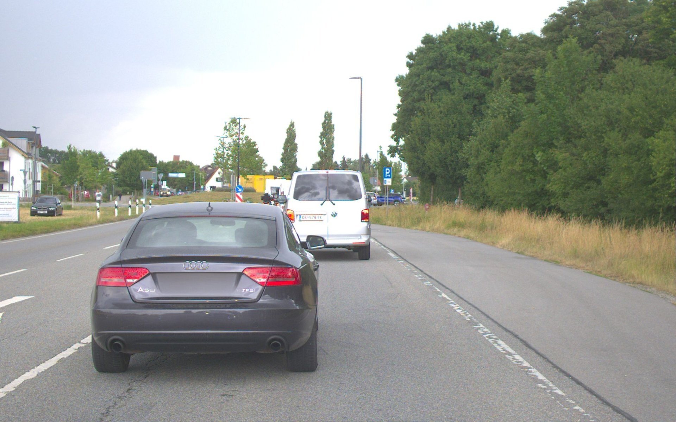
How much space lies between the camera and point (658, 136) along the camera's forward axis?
3893 cm

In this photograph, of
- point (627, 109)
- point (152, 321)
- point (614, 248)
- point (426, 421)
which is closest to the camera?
point (426, 421)

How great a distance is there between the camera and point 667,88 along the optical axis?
38118 millimetres

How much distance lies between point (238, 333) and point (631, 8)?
215ft

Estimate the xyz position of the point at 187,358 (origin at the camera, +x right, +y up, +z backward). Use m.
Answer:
(-1.09, -1.11, -8.84)

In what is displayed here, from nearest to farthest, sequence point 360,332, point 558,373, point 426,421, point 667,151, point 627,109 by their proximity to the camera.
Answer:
point 426,421 < point 558,373 < point 360,332 < point 667,151 < point 627,109

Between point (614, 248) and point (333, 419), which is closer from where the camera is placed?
point (333, 419)

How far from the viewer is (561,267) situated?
26129 millimetres

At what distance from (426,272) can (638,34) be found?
4827 cm

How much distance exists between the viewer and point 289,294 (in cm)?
896

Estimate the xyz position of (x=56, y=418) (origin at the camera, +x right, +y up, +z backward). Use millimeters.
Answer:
(-1950, -1471, -8415)

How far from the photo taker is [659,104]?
3869 centimetres

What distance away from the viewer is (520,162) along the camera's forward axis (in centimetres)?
4978

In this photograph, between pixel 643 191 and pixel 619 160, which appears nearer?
pixel 643 191

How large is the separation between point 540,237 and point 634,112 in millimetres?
5839

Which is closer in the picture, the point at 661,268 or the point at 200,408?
the point at 200,408

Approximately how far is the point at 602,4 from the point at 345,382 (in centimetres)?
6154

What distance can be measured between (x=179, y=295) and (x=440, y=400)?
206cm

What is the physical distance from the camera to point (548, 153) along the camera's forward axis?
4714cm

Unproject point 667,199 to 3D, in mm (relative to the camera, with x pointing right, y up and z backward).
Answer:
(10318, 228, -37570)

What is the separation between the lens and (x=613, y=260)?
86.5ft

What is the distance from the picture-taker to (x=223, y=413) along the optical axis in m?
8.25

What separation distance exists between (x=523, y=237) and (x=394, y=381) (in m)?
28.2
